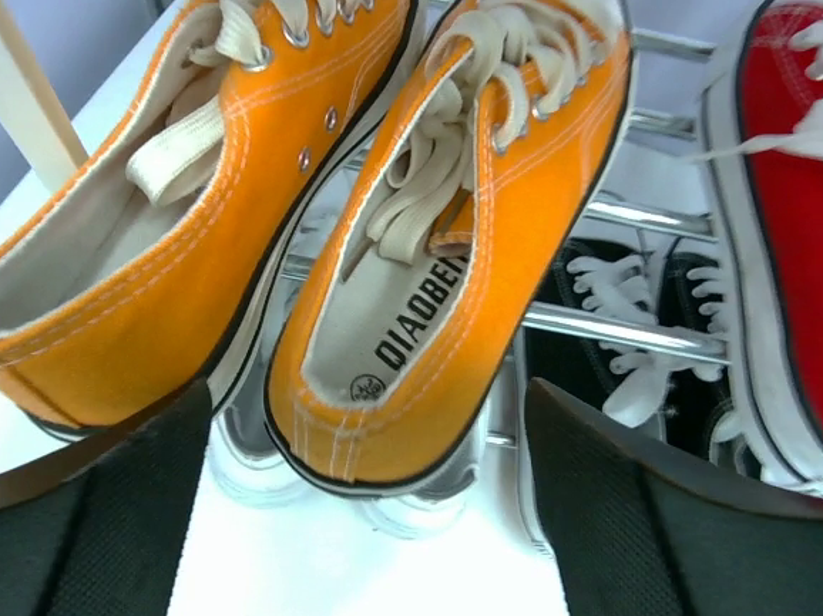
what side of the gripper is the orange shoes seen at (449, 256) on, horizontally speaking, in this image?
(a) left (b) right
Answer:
b
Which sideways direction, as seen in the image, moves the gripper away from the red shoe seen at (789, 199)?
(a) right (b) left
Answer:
b
